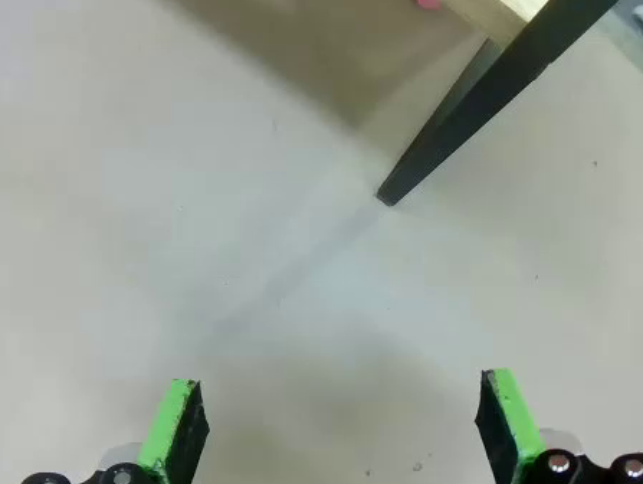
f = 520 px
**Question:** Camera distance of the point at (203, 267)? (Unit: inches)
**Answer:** 9.9 inches.

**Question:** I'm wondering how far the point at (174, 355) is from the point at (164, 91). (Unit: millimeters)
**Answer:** 138 millimeters.

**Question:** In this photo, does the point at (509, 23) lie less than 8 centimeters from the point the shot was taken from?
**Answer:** No.

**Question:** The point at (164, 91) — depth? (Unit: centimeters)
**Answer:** 26.2 centimeters.

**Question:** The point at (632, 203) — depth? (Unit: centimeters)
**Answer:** 29.2 centimeters.

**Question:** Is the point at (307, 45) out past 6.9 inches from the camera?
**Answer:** Yes.

